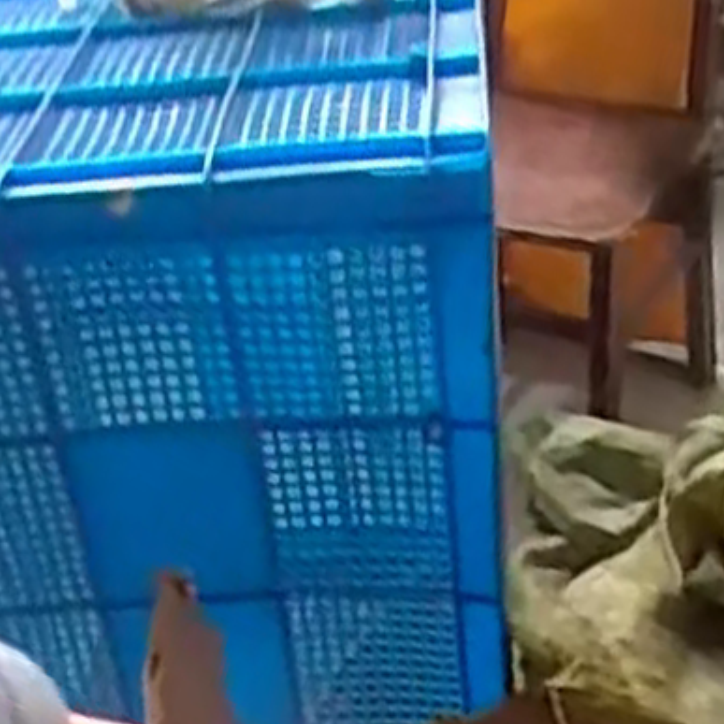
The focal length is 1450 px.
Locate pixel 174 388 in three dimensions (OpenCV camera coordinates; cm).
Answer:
(-13.7, 1.9, 105.9)

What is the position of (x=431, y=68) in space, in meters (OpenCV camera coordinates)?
(0.048, -0.205, 1.037)

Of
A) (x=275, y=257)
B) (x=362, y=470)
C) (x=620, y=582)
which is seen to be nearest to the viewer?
(x=275, y=257)

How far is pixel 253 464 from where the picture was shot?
1.092 meters

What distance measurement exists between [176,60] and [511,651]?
534 mm

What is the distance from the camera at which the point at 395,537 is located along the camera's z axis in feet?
3.673

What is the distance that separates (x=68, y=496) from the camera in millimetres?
1091

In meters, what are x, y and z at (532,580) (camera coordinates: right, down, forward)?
(0.161, 0.207, 1.370)

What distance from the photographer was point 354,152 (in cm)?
96.5

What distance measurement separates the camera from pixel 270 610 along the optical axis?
46.18 inches

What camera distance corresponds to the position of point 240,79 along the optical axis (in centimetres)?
110.6

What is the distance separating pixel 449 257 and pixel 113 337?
25.1cm

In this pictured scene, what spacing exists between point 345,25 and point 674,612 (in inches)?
21.18

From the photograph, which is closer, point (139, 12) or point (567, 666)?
point (567, 666)

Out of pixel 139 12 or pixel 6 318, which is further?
pixel 139 12

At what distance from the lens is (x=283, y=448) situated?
1.087m

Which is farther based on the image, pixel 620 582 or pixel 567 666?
pixel 620 582

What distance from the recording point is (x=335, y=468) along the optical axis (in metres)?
1.101

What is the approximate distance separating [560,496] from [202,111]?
579 mm

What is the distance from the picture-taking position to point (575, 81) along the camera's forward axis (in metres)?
2.300

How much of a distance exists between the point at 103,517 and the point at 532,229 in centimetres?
69.2

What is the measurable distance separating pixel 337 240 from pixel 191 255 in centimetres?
10.1

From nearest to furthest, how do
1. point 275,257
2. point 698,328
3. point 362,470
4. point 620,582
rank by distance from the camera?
1. point 275,257
2. point 362,470
3. point 620,582
4. point 698,328
